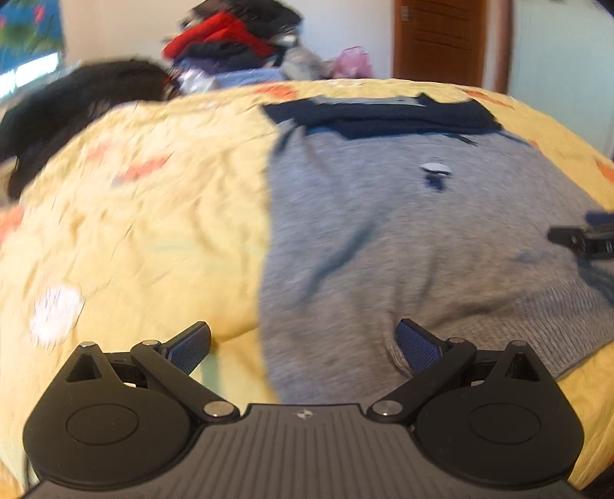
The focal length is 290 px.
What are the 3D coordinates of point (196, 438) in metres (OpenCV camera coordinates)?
(-0.023, 0.039, 0.049)

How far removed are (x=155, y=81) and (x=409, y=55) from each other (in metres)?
2.103

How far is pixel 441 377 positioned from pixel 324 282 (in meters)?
0.106

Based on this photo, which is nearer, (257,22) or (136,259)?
(136,259)

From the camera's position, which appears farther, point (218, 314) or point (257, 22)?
point (257, 22)

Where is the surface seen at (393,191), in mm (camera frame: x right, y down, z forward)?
(78, -55, 238)

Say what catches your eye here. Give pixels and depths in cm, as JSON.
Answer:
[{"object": "yellow bedspread", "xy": [134, 215], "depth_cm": 23.7}, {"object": "grey sweater", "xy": [403, 238], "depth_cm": 19.6}]

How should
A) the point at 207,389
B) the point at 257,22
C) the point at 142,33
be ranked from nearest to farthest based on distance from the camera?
1. the point at 207,389
2. the point at 257,22
3. the point at 142,33

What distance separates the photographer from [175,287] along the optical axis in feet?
0.573

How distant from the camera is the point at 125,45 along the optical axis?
1.720m

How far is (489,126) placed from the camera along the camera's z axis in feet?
1.221

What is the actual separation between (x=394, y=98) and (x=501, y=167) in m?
0.320

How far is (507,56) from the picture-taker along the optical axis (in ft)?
3.018

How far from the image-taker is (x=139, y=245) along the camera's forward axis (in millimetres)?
206

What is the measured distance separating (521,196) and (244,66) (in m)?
1.672

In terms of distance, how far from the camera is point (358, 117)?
355mm

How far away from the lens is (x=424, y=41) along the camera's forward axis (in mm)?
1743

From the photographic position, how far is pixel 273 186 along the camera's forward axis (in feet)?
0.827
